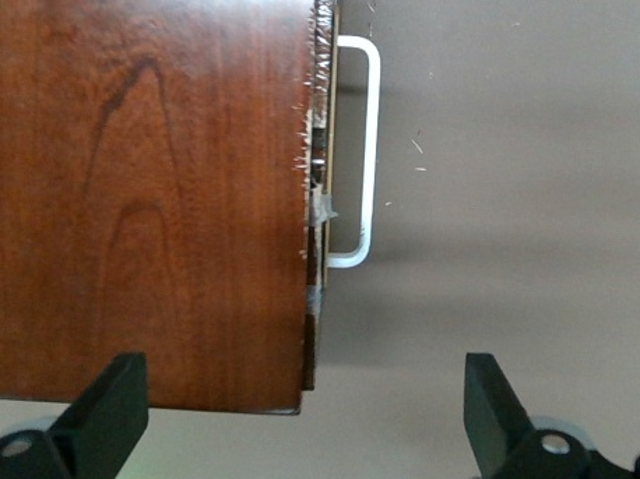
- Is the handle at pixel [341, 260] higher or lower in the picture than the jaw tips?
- Higher
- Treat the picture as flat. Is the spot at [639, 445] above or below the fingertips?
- Below
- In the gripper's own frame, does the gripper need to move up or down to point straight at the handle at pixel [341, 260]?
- Down
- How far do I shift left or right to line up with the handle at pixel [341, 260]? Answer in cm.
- 1.0 cm to the right
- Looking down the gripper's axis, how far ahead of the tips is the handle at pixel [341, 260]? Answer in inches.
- Roughly 9.1 in
